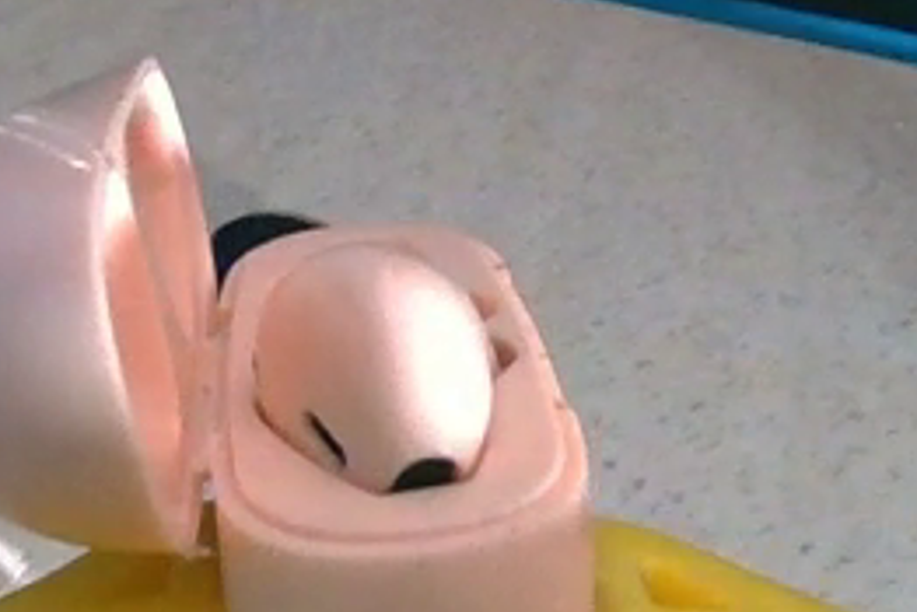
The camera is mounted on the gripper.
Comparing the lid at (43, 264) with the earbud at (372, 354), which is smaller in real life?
earbud
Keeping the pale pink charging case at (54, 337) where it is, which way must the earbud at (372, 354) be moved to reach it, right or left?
left
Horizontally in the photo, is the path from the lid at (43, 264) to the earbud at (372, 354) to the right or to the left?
right
